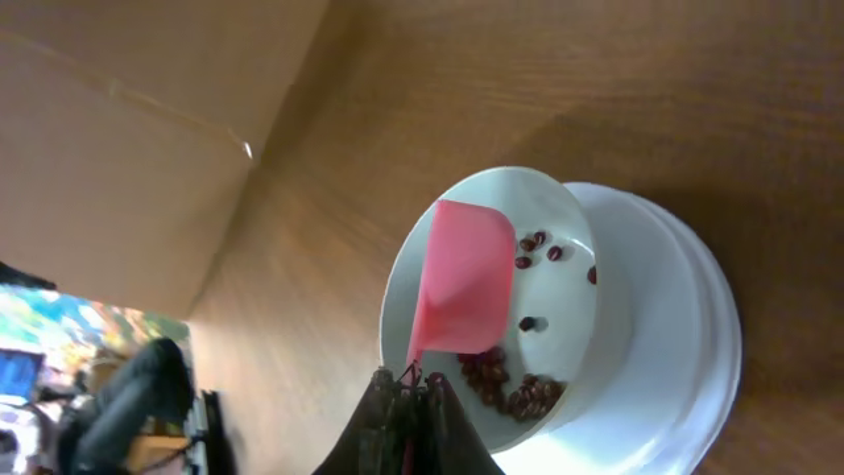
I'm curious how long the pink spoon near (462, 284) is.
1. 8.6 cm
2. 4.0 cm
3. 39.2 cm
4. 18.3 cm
2.
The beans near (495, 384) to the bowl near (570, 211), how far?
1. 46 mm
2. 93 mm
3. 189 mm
2.
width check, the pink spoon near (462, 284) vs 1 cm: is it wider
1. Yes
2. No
1.
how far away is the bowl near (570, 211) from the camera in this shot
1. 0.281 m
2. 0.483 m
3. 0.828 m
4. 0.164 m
4.
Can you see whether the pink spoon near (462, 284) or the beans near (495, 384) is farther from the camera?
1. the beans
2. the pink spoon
1.
